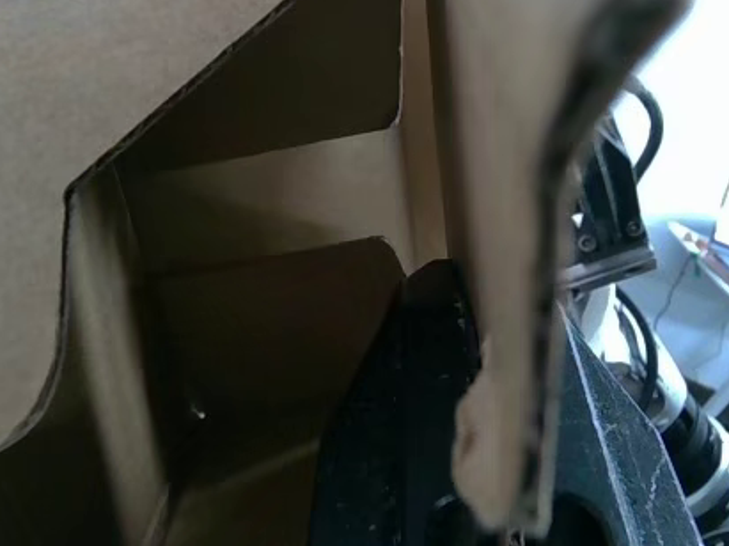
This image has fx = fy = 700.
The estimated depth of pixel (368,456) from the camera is 2.6 in.
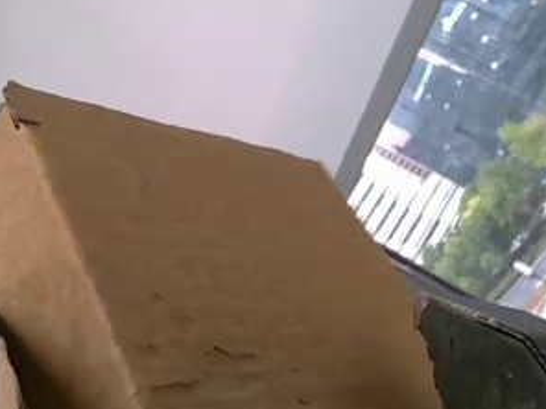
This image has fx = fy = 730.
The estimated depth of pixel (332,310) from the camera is 4.3 in.
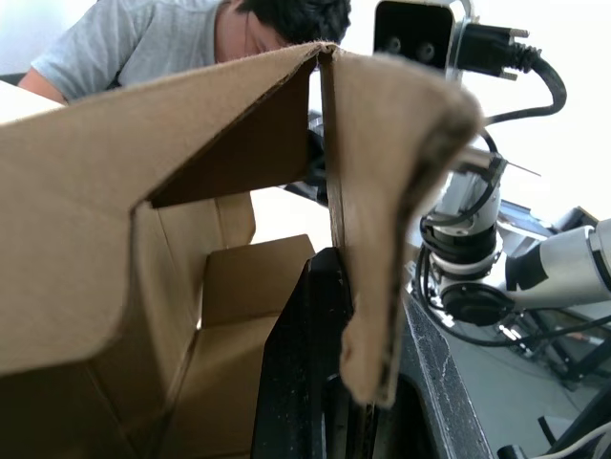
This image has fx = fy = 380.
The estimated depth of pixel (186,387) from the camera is 4.0 in.
